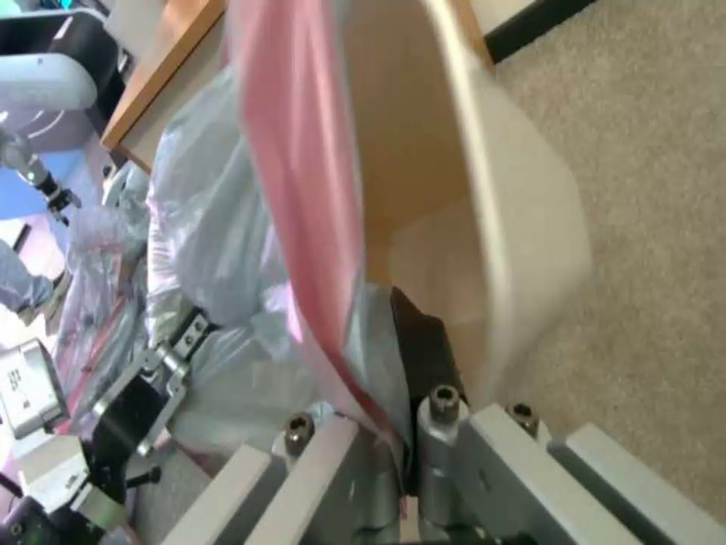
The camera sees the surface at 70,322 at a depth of 0.90 m.
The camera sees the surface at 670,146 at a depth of 0.47 m.
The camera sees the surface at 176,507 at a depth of 0.80 m.
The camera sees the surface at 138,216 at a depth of 0.99 m.
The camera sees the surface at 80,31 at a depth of 1.21 m.
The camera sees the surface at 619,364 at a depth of 0.43 m.
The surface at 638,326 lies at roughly 0.43 m from the camera.
